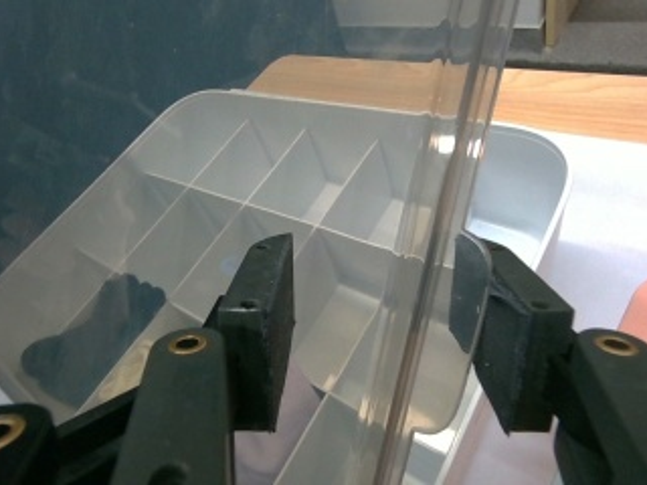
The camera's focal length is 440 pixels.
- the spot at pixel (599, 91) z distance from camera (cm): 34.0
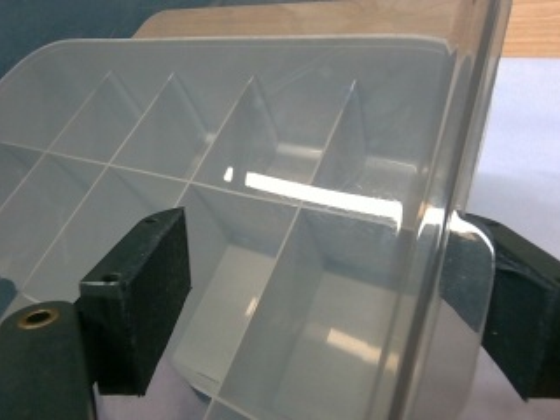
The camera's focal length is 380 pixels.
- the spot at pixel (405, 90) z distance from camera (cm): 17.4
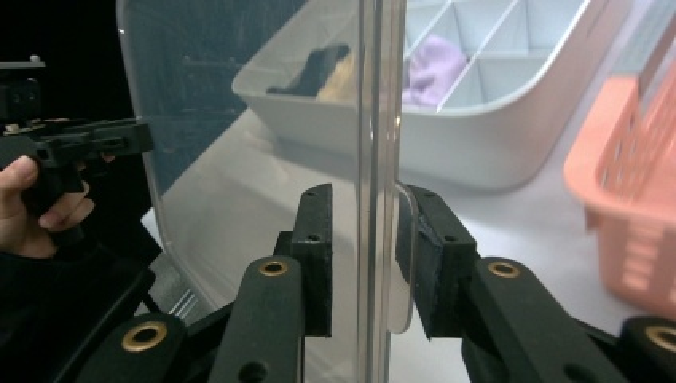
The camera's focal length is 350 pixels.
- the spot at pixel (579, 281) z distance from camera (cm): 17.6
